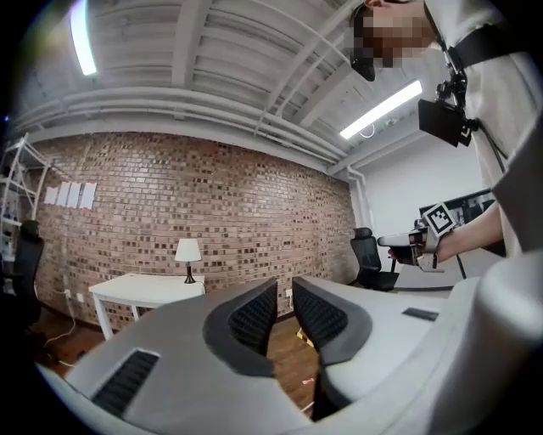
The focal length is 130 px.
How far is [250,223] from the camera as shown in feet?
4.751

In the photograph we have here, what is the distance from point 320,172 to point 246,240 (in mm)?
1827

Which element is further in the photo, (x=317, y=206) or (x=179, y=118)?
(x=317, y=206)

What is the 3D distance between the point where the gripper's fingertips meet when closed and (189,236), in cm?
131.8

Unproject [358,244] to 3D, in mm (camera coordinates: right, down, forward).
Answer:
(1145, 372, 1566)

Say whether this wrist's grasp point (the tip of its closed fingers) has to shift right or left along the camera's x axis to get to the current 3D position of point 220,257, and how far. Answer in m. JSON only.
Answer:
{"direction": "left", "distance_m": 0.575}

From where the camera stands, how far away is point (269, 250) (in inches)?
58.86

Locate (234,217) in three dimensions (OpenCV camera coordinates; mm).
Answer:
(-451, 6, 1369)

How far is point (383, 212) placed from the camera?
1.963 m

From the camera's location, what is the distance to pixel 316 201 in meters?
2.053

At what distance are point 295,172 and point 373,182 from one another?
1624mm

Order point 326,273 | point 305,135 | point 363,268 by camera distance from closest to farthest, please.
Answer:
point 363,268 → point 305,135 → point 326,273

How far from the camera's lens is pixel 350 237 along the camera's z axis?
237.7cm

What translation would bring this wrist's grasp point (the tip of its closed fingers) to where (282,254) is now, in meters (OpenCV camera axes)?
(0.086, 0.415, 1.462)

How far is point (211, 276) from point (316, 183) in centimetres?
206.3

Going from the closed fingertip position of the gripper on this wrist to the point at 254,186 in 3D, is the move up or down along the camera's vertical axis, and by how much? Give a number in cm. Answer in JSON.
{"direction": "up", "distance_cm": 44.0}

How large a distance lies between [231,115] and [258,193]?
0.985 m

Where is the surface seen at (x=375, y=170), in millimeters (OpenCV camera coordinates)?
(1978, -934, 2066)

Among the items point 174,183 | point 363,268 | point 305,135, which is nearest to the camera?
point 174,183

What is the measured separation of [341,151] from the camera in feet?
6.272

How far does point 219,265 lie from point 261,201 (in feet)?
2.882

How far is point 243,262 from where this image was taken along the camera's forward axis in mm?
1325

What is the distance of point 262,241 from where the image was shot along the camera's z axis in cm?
147.4

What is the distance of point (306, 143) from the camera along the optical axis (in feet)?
5.627

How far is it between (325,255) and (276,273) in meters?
0.913

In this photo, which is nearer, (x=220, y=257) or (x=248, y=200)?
(x=220, y=257)
